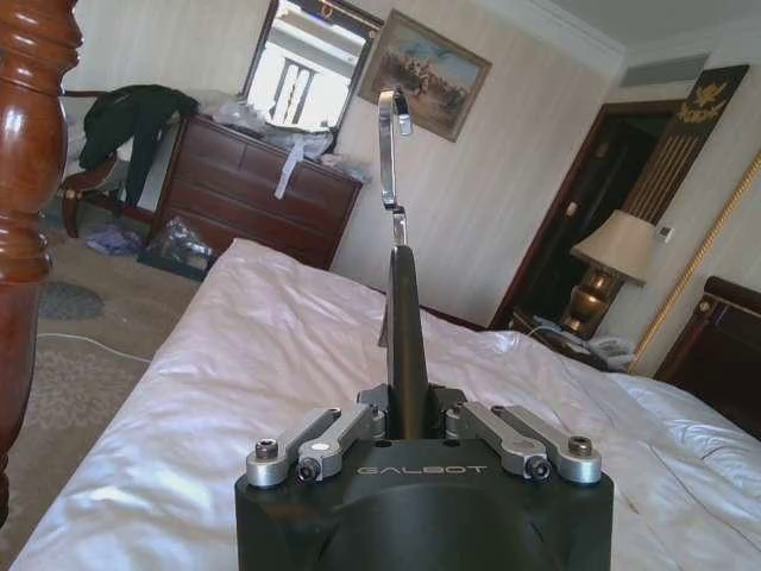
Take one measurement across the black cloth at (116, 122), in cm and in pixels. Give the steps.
Actual size ~ 41.2 cm
Edges: (92, 107), (157, 149)
Size in pixels = sqrt((157 - 92)**2 + (149 - 107)**2) = 77 px
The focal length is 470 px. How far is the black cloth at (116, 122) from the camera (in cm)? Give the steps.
Depth = focal length * actual size / size in pixels = 470 * 41.2 / 77 = 251.5 cm
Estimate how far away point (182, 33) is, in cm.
307.6
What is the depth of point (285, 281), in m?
1.505
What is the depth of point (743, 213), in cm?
224.8
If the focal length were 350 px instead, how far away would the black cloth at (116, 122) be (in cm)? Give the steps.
Depth = focal length * actual size / size in pixels = 350 * 41.2 / 77 = 187.3 cm
